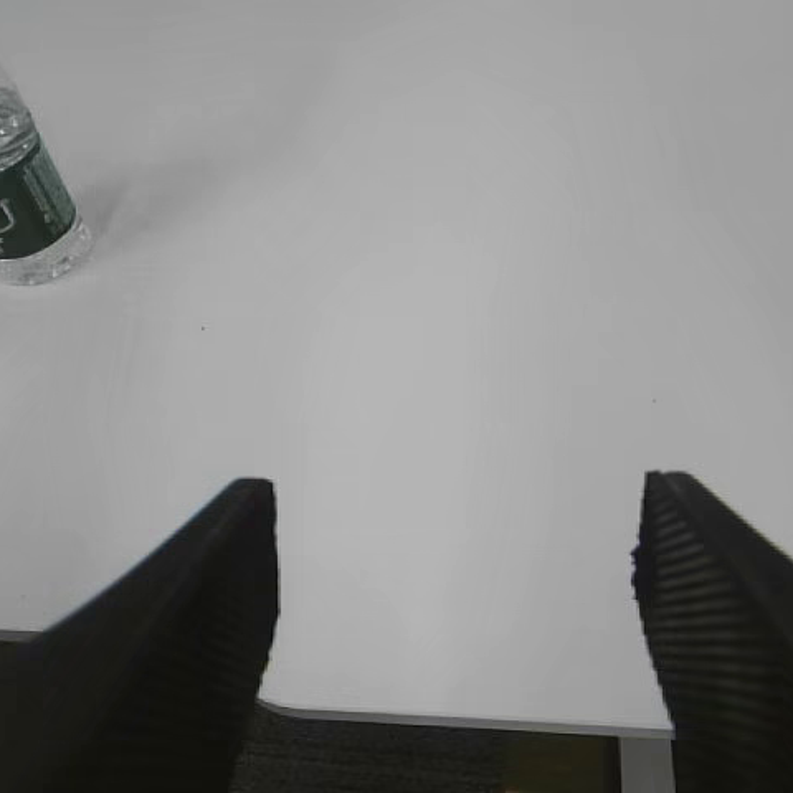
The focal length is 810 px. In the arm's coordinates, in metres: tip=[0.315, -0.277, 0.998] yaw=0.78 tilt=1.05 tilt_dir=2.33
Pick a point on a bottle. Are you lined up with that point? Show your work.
Bottle: pixel (0, 190)
Where the gripper would land if lowered vertically: (434, 789)
Offset right in the image ≈ -0.207 m
Offset up in the image ≈ 0.248 m
Image right, in the arm's axes = (cos(yaw), sin(yaw)) = (cos(0.78), sin(0.78)) = (0.711, 0.703)
Image up, in the arm's axes = (-sin(yaw), cos(yaw)) = (-0.703, 0.711)
Move = offset right · image right + offset up · image up = -0.207 · (0.711, 0.703) + 0.248 · (-0.703, 0.711) = (-0.322, 0.031) m
Goal = tip + move = (0.315, -0.277) + (-0.322, 0.031) = (-0.007, -0.246) m
Distance to move = √((-0.322)² + 0.031²) = 0.323 m
Lined up (within 0.02 m)? 0.323 ≥ 0.02, so no
